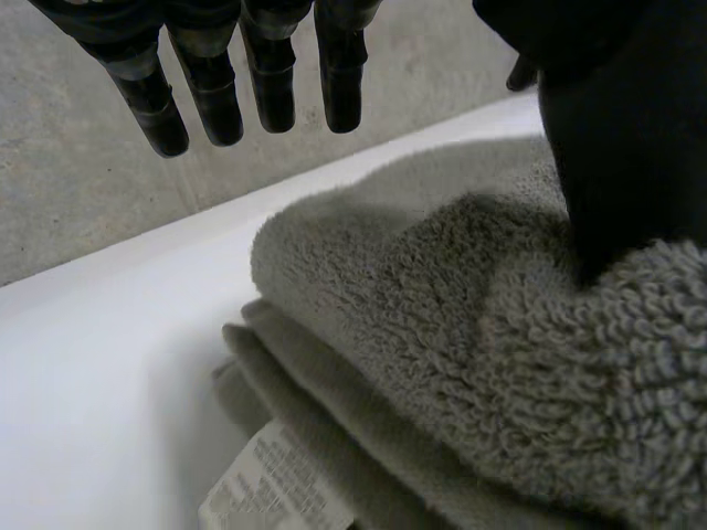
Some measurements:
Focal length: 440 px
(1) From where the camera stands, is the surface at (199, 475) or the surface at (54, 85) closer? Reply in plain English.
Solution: It looks like the surface at (199, 475) is nearer.
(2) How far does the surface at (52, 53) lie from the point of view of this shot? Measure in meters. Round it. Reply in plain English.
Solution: About 0.49 meters.
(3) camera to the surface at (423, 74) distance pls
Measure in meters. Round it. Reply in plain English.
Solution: About 0.72 meters.
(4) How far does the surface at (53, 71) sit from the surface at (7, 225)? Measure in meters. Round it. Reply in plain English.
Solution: About 0.19 meters.
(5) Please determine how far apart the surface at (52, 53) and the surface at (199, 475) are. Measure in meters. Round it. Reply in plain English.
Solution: Straight line: 0.51 meters.
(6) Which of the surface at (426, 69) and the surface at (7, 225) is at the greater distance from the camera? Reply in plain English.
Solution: the surface at (426, 69)
